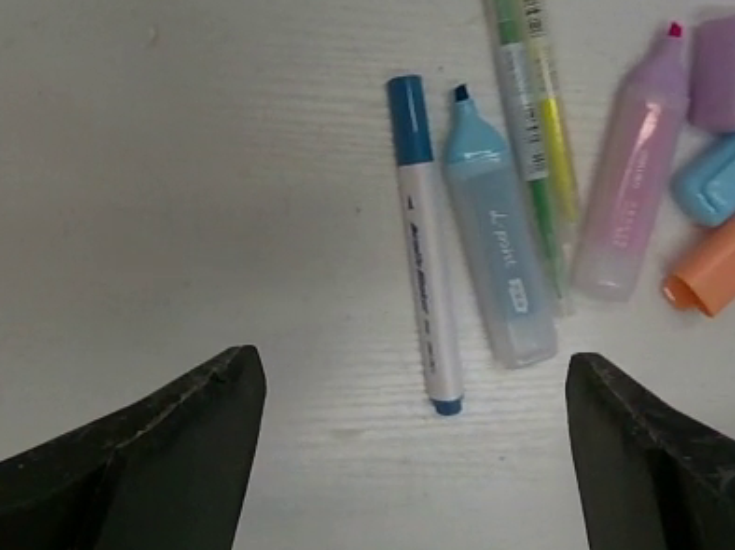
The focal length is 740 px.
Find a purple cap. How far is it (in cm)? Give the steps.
Location: (726, 69)
Edges: (723, 133), (731, 14)
Size in the image = sqrt((731 - 723)^2 + (133 - 14)^2) = 119 px
Actual size ≈ 4.2 cm
Distance from the camera = focal length * actual size / size in the image = 740 * 4.2 / 119 = 26.1 cm
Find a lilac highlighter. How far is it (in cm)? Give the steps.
Location: (629, 174)
Edges: (598, 299), (672, 20)
Size in the image = sqrt((672 - 598)^2 + (299 - 20)^2) = 289 px
Actual size ≈ 10.6 cm
Distance from the camera = focal length * actual size / size in the image = 740 * 10.6 / 289 = 27.1 cm
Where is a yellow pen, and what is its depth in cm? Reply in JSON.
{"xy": [554, 140], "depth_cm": 26.5}
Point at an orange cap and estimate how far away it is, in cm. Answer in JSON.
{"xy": [722, 261], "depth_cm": 27.1}
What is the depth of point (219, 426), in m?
0.123
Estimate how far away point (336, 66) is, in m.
0.255
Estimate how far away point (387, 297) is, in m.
0.269
